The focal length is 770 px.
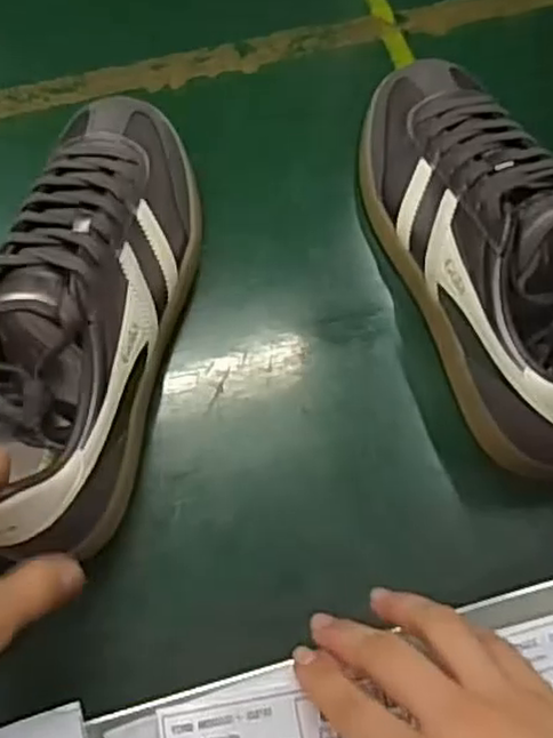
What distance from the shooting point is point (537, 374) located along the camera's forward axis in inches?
15.30

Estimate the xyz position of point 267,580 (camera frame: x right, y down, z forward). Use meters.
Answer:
(-0.006, 0.105, 0.414)

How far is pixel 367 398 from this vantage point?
451 millimetres

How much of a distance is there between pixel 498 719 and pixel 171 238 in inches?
10.56

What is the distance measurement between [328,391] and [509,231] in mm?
133

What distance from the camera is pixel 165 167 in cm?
43.8

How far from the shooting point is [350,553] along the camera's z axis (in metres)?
0.42

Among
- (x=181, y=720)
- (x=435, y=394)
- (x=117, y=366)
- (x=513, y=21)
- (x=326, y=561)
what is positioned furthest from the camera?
(x=513, y=21)

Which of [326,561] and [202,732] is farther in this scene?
[326,561]

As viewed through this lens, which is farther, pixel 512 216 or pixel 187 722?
pixel 512 216

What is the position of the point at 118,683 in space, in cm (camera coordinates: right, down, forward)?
(-7.8, 14.9, 39.5)

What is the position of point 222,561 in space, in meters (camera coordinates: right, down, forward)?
(-0.029, 0.097, 0.417)

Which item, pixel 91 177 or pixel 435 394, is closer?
pixel 91 177

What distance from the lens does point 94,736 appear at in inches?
14.17

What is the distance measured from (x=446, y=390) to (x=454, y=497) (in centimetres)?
5.9

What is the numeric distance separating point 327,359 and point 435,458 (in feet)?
0.26

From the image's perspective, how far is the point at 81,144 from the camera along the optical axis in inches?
16.67

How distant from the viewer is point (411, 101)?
47.7 centimetres

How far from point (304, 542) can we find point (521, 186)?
0.704 ft

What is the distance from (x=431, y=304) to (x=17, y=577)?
270 millimetres

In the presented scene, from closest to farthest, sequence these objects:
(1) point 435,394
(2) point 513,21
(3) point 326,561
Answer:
(3) point 326,561 → (1) point 435,394 → (2) point 513,21

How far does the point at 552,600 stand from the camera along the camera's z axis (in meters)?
0.40

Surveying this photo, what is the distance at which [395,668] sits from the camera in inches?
12.65
